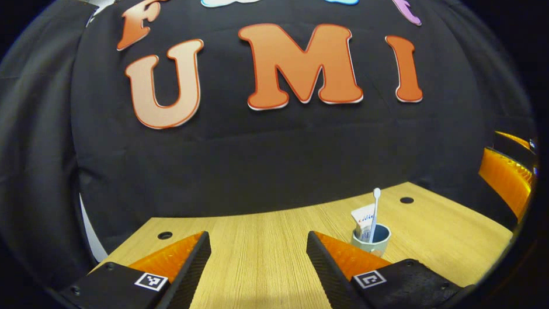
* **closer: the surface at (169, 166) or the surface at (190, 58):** the surface at (190, 58)
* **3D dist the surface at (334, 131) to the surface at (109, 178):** 86.9 centimeters
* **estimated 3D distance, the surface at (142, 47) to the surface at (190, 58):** 21.6 centimeters
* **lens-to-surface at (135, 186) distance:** 54.8 centimeters
